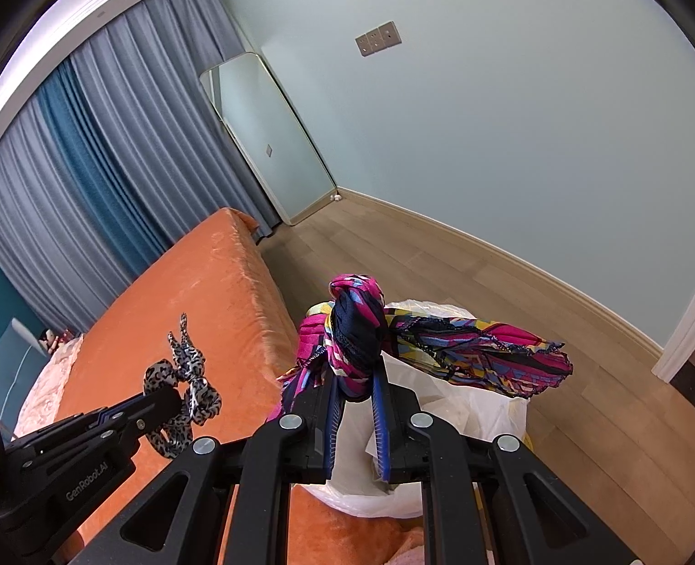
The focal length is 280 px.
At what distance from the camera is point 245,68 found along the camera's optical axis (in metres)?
1.56

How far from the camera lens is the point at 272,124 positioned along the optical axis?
72.61 inches

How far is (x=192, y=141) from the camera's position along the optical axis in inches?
63.59

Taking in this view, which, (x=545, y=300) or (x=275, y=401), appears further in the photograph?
(x=545, y=300)

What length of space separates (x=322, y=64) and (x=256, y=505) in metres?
1.63

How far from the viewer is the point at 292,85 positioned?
158.9cm

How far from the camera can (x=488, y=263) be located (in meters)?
1.05

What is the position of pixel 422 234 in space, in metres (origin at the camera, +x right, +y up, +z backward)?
(0.371, 0.241, -1.368)

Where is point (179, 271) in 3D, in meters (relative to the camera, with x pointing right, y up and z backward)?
(-0.685, 0.052, -1.013)

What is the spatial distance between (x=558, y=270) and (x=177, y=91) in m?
2.38

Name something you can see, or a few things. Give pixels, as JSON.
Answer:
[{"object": "tall mirror", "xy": [272, 137]}]

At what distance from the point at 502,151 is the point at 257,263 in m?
0.88

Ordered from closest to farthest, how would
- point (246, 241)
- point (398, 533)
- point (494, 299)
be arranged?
point (398, 533)
point (494, 299)
point (246, 241)

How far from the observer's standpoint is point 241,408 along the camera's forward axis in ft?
1.24

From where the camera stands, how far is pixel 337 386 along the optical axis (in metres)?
0.10

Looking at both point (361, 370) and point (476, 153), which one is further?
point (476, 153)

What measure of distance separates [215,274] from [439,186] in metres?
0.93

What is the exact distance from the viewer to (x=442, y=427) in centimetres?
7.0
